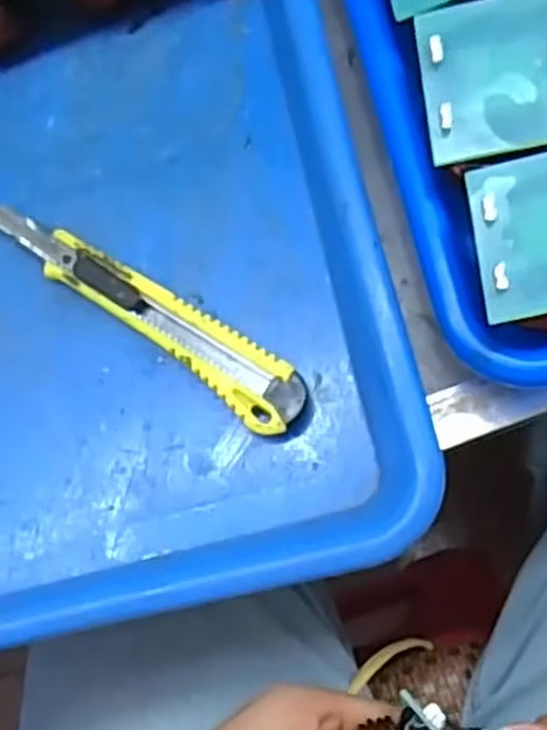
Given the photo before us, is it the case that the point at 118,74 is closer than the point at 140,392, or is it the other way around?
the point at 140,392

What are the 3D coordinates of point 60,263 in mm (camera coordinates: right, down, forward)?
(-78, -35, 315)

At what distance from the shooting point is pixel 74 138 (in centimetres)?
33.7

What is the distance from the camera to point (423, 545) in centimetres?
98.3

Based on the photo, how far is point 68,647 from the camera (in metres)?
0.41

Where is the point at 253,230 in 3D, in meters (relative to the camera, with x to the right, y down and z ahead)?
(-0.007, -0.047, 0.319)

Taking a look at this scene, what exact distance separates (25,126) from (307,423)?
6.38 inches

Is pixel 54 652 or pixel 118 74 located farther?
pixel 54 652

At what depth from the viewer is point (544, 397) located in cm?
28.4

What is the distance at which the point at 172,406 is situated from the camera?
302mm

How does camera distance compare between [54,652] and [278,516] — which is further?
[54,652]

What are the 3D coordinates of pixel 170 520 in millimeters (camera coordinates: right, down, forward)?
(-37, 56, 290)

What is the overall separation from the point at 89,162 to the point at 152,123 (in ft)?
0.09

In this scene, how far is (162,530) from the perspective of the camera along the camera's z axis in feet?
0.95

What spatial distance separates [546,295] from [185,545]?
0.14 metres

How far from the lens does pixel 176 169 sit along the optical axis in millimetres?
328

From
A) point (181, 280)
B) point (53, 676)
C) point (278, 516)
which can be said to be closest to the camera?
point (278, 516)

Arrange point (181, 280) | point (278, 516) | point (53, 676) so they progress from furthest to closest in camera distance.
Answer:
point (53, 676)
point (181, 280)
point (278, 516)

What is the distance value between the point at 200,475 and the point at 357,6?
0.543ft

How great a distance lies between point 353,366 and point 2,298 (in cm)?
13.8

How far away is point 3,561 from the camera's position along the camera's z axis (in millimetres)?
296

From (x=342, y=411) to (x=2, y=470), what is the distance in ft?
0.42

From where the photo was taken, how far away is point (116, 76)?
0.34m
